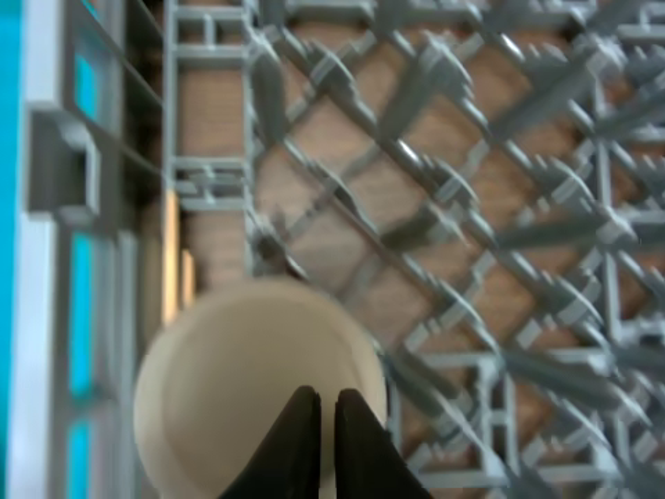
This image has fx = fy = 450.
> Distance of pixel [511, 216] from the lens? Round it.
22 cm.
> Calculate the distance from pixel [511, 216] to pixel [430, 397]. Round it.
9 cm.
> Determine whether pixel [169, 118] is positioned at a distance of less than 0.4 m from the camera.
Yes.
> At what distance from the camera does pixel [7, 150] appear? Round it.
21 cm.
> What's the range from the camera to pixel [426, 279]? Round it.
21 cm.
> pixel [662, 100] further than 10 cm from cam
Yes.
